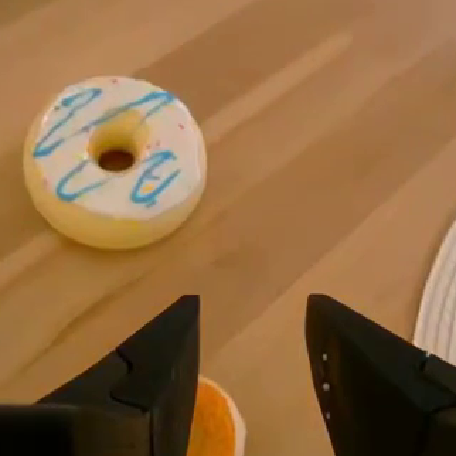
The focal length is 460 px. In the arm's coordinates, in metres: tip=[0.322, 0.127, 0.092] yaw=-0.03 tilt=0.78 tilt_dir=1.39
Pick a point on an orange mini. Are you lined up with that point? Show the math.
Orange mini: pixel (215, 434)
Spot straight below the gripper: (190, 372)
Offset right in the image ≈ 0.008 m
Offset up in the image ≈ -0.025 m
Image right, in the arm's axes = (cos(yaw), sin(yaw)) = (cos(-0.03), sin(-0.03)) = (1.000, -0.030)
Image up, in the arm's axes = (-sin(yaw), cos(yaw)) = (0.030, 1.000)
Move = offset right * image right + offset up * image up = 0.008 * (1.000, -0.030) + (-0.025) * (0.030, 1.000) = (0.007, -0.025) m
Goal = tip + move = (0.322, 0.127) + (0.007, -0.025) = (0.329, 0.102) m
Length of the move = sqrt(0.007^2 + (-0.025)^2) = 0.026 m
Lined up (within 0.02 m)? 0.026 >= 0.02, so no
